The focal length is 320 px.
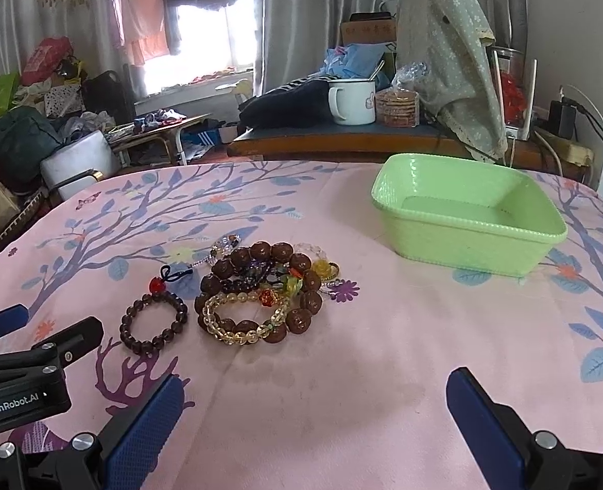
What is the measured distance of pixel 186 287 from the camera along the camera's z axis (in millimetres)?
265

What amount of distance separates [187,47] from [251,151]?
1764 mm

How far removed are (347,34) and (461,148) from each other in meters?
1.17

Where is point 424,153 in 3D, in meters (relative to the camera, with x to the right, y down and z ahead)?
(0.203, -0.159, 0.490)

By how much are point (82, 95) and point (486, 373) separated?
9.094ft

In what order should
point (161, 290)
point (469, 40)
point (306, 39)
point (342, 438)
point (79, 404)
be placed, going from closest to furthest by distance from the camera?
point (342, 438), point (79, 404), point (161, 290), point (469, 40), point (306, 39)

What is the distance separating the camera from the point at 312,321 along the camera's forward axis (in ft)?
0.70

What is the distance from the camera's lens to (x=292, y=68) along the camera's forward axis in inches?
59.54

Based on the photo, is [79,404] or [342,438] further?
[79,404]

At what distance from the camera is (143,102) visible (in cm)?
185.3

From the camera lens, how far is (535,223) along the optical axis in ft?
0.83

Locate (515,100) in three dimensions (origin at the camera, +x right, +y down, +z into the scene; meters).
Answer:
(0.422, -0.312, 0.486)

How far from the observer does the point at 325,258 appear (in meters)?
0.28

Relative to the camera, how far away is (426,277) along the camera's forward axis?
0.24 metres

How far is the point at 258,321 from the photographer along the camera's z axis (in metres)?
0.22

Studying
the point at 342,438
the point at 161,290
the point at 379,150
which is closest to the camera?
the point at 342,438

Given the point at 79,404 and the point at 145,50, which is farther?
the point at 145,50

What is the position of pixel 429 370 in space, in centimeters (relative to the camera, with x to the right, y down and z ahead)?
(7.6, 7.3, 16.7)

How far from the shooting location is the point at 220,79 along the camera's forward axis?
69.70 inches

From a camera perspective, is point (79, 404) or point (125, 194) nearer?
point (79, 404)

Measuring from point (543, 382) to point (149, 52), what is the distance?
2051 millimetres

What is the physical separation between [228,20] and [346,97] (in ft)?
5.72

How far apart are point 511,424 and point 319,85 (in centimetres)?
60.0
